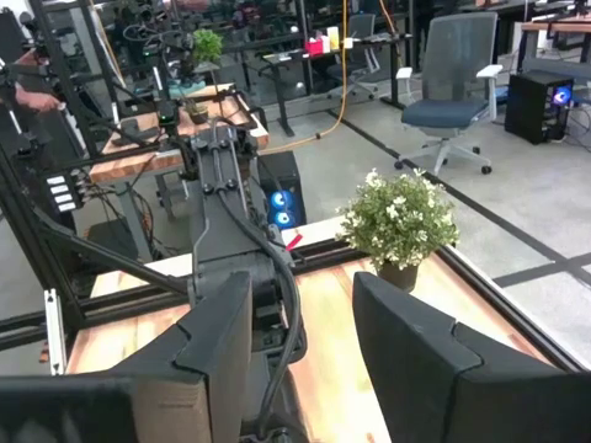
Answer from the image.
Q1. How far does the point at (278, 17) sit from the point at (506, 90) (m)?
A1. around 2.51 m

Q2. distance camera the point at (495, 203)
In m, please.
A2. around 2.73 m

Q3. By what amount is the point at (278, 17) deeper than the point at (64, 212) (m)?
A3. around 2.70 m

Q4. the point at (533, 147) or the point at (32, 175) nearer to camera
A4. the point at (32, 175)

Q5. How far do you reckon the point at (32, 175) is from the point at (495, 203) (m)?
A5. around 2.68 m

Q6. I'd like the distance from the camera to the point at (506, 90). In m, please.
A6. around 3.93 m

